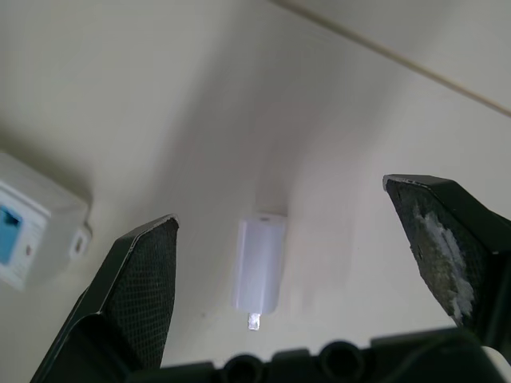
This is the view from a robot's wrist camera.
Okay, and how long is the loose charger (meters)? Number only.
Answer:
0.066
In this image, is the loose charger narrower than 0.06 meters?
Answer:
yes
